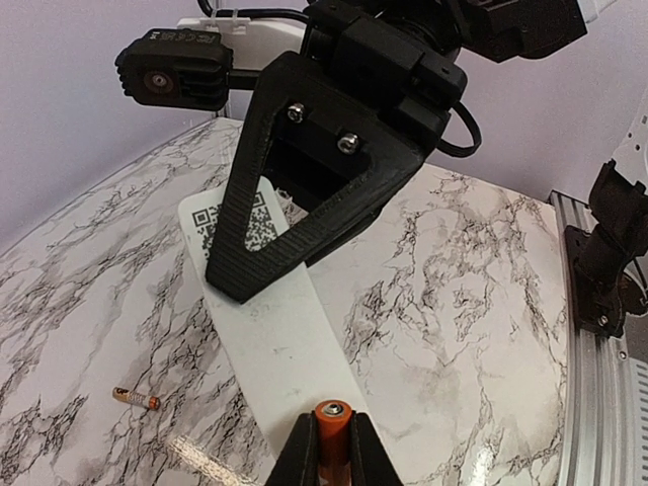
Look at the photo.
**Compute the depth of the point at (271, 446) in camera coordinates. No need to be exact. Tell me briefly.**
It's 9 cm away.

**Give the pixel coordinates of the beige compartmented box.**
No beige compartmented box in view, so I can't say.

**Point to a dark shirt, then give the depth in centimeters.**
I don't see a dark shirt.

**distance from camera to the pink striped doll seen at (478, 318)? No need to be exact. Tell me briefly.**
I can't spot any pink striped doll.

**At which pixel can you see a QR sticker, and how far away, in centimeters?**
(258, 225), 11 cm

